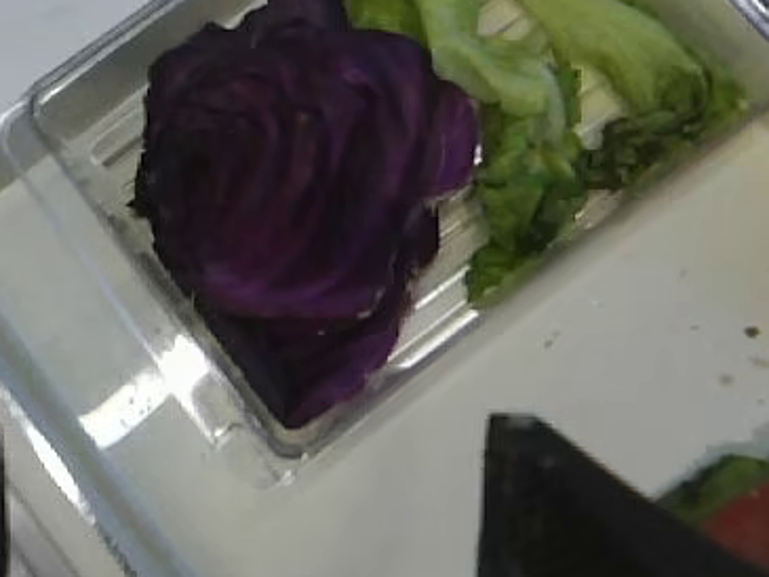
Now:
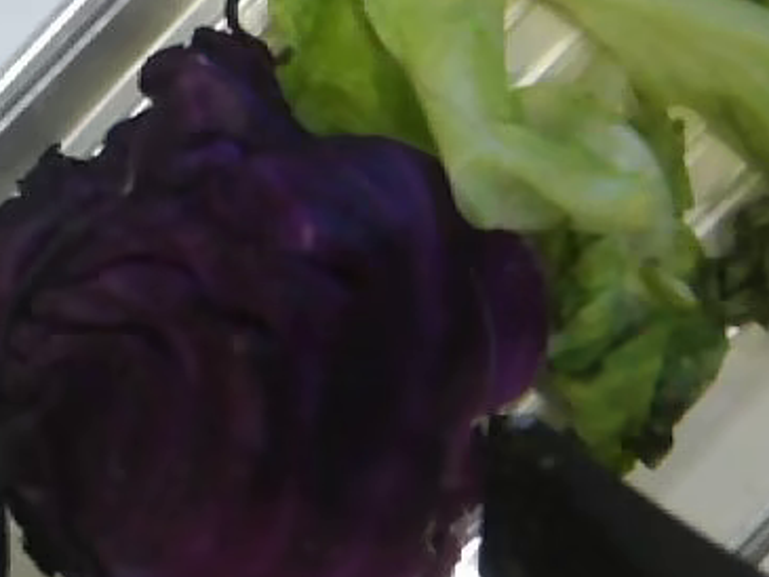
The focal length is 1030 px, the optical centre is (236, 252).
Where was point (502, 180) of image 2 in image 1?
[460, 61]
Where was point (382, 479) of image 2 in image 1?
[370, 219]
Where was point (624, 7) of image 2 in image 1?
out of view
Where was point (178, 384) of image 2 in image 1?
[263, 146]
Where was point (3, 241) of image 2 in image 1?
[175, 65]
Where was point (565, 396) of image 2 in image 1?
[484, 199]
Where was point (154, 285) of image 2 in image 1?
[259, 91]
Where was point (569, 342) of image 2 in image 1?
[491, 173]
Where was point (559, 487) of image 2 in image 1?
on the gripper
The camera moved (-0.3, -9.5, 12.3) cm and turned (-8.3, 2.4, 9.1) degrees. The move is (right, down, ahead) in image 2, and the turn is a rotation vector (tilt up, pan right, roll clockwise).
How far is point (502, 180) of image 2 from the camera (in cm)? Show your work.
Match in image 1: (460, 61)
Lens distortion: small
With the camera's turn undone = (460, 61) rotated by (8.3, -2.4, -9.1) degrees = (377, -127)
Parallax in y = -127 − 180 = -307 px
Pixels from centre = -127 − 252 = -379 px
Depth = (focal length × move down − pixels from centre × move ahead) / parallax = (1030 × (-9.5) − (-379) × 12.3) / (-307) = (-9785 − (-4661.7)) / (-307) = -5123.3 / (-307) = 16.7 cm
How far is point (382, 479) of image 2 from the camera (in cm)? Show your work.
Match in image 1: (370, 219)
Lens distortion: small
With the camera's turn undone = (370, 219) rotated by (8.3, -2.4, -9.1) degrees = (309, 51)
Parallax in y = 51 − 479 = -428 px
Pixels from centre = 51 − 252 = -201 px
Depth = (focal length × move down − pixels from centre × move ahead) / parallax = (1030 × (-9.5) − (-201) × 12.3) / (-428) = (-9785 − (-2472.3)) / (-428) = -7312.7 / (-428) = 17.1 cm
